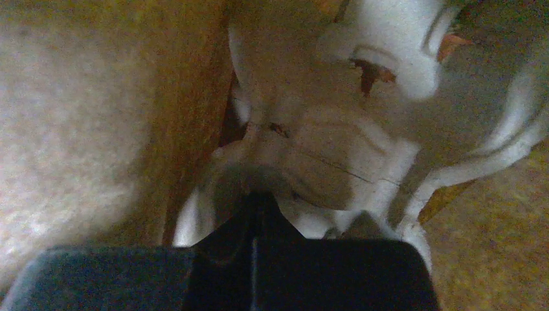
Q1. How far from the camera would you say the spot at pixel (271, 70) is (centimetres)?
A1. ~14.1 centimetres.

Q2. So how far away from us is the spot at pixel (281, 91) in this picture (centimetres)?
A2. ~14.4 centimetres.

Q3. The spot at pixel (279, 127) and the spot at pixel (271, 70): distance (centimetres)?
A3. ~2.9 centimetres.

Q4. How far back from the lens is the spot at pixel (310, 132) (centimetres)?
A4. ~14.9 centimetres.

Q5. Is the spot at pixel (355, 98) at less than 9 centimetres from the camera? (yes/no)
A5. No.

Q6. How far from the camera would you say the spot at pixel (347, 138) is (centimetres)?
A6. ~14.9 centimetres.

